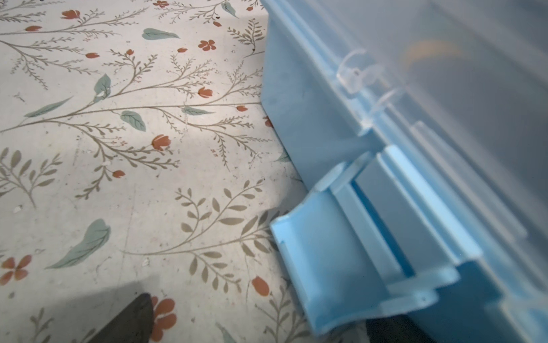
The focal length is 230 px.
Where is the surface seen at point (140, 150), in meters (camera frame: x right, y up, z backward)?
(-0.084, 0.012, -0.137)

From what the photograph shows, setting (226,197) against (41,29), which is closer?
(226,197)

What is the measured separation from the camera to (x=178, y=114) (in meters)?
0.157

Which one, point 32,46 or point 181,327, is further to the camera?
point 32,46

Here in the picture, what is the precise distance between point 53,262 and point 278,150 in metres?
0.131

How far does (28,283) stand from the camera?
92 millimetres

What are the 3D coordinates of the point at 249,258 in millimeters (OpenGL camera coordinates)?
(-13, -42, -115)

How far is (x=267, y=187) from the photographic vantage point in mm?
138

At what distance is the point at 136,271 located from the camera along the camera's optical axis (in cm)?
10.2

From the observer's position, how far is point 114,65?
0.562 ft

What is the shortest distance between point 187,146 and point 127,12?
168 mm

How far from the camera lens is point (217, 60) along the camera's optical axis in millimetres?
195

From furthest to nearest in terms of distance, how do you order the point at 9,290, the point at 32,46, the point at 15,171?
the point at 32,46
the point at 15,171
the point at 9,290

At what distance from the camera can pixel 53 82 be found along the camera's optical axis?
6.01 inches

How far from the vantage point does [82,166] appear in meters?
0.124

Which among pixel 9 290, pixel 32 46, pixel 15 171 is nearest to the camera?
pixel 9 290

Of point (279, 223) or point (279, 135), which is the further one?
point (279, 135)

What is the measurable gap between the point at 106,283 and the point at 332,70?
0.128m

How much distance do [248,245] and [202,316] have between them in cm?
3.6

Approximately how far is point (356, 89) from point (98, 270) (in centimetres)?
13.1

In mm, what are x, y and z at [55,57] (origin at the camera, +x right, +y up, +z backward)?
(-170, 83, -166)

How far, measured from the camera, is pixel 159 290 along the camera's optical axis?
100 millimetres

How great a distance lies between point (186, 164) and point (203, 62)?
0.326ft
